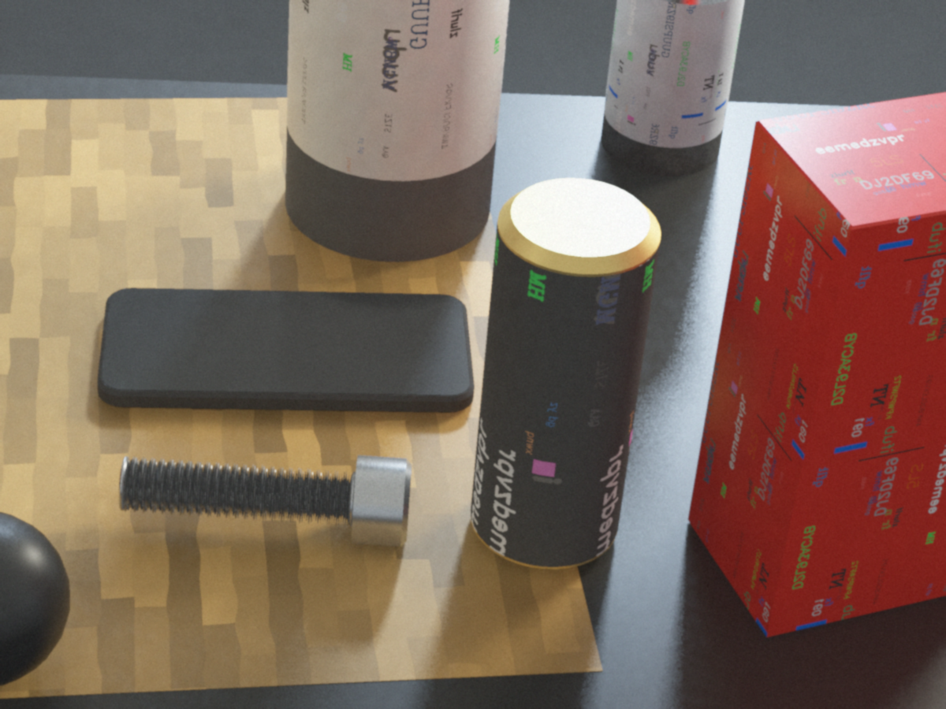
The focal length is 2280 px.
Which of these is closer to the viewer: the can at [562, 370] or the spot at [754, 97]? the can at [562, 370]
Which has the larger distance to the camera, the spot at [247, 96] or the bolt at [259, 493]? the spot at [247, 96]
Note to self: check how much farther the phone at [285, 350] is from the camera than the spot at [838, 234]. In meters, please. 0.190 metres
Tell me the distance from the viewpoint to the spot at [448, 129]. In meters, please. 0.908 metres
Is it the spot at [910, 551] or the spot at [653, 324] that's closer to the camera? the spot at [910, 551]
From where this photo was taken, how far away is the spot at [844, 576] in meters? 0.773 metres
